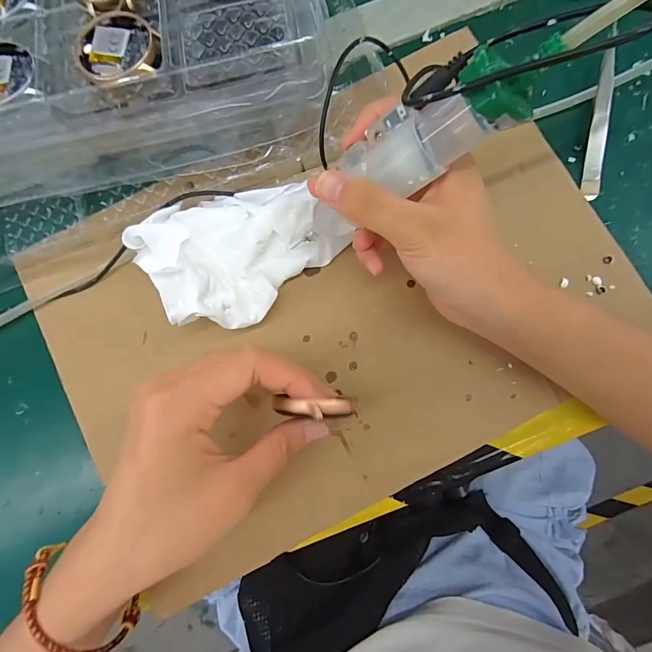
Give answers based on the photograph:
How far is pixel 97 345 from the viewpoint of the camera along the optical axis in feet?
0.866

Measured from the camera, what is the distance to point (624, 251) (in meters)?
0.261

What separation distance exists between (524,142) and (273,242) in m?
0.187

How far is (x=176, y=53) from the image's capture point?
21.8cm

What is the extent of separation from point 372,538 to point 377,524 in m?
0.013

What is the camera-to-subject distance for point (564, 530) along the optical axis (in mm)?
417

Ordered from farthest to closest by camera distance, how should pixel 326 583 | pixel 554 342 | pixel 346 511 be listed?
pixel 326 583 → pixel 346 511 → pixel 554 342

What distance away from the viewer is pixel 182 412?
0.153 meters

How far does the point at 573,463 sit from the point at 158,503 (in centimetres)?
46.1

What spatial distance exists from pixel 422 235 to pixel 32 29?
0.251 m

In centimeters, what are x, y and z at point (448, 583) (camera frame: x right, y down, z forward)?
(10.8, 22.7, 34.0)

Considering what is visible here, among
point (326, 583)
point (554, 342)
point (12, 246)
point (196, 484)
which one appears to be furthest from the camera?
point (326, 583)

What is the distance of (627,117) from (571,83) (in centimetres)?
4.5

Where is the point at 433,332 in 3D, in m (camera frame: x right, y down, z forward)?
(0.071, 0.004, 0.253)

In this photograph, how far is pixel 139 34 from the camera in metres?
0.216

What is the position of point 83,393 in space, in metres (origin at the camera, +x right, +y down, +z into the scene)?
(-0.161, 0.045, 0.257)

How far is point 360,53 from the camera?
277 millimetres

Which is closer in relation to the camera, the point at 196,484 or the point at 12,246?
the point at 196,484

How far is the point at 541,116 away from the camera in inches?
10.56

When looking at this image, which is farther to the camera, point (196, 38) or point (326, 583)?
point (326, 583)

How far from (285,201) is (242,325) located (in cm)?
8.3

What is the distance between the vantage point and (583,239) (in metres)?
0.259

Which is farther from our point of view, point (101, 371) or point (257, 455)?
point (101, 371)
